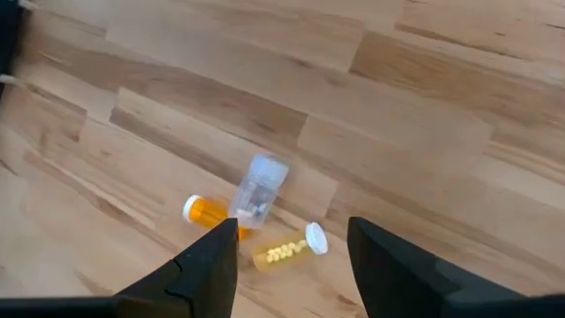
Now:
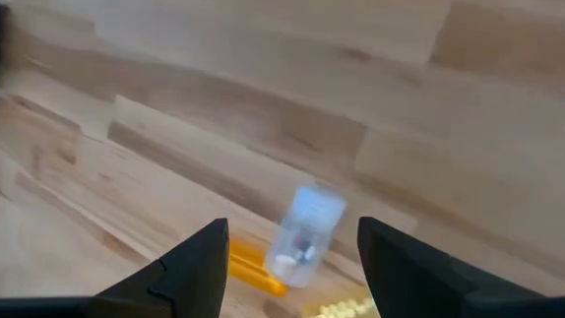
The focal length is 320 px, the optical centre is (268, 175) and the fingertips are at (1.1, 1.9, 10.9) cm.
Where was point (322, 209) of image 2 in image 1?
[272, 175]
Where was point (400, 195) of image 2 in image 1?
[327, 164]
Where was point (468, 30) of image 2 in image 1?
[375, 52]
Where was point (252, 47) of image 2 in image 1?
[228, 55]
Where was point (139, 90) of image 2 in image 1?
[138, 83]
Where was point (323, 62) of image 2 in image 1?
[278, 68]
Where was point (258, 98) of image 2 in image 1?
[231, 93]
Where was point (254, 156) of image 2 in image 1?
[224, 135]
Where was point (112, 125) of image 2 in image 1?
[114, 111]
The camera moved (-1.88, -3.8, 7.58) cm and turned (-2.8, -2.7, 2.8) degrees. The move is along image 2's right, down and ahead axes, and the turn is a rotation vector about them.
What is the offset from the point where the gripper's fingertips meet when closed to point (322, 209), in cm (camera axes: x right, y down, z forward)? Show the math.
Match in image 1: (272, 175)
Lens distortion: small
Without the rotation = (272, 175) rotated by (2.8, 2.7, -2.8) degrees = (287, 159)
Shift in y = 159 - 209 = -50 px
Pixels from centre = 159 - 175 = -16 px
Depth = (focal length * move down - pixels from centre * move ahead) / shift = (320 * (-3.8) - (-16) * 7.58) / (-50) = (-1216 - (-121.28)) / (-50) = -1094.72 / (-50) = 21.9 cm
Right of the camera = (x - centre x) * depth / focal length = (322 - 268) * 21.9 / 320 = 3.7 cm
Down from the camera = (y - centre y) * depth / focal length = (209 - 175) * 21.9 / 320 = 2.3 cm
Offset = (right, down, depth) - fingertips = (3.7, 2.3, 21.9) - (1.1, 1.9, 10.9) = (2.6, 0.4, 11.0) cm
Would closing now pinch that exact spot? no
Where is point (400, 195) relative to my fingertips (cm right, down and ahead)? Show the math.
Match in image 1: (327, 164)
Lens distortion: small
Without the rotation = (327, 164) rotated by (2.8, 2.7, -2.8) degrees = (342, 145)
Shift in x = 342 - 400 = -58 px
Pixels from centre = 342 - 268 = 74 px
Depth = (focal length * move right - pixels from centre * move ahead) / shift = (320 * (-1.88) - 74 * 7.58) / (-58) = (-601.6 - 560.92) / (-58) = -1162.52 / (-58) = 20.0 cm
Right of the camera = (x - centre x) * depth / focal length = (400 - 268) * 20.0 / 320 = 8.2 cm
Down from the camera = (y - centre y) * depth / focal length = (195 - 175) * 20.0 / 320 = 1.2 cm
Offset = (right, down, depth) - fingertips = (8.2, 1.2, 20.0) - (1.1, 1.9, 10.9) = (7.1, -0.7, 9.1) cm
Would closing now pinch that exact spot? no
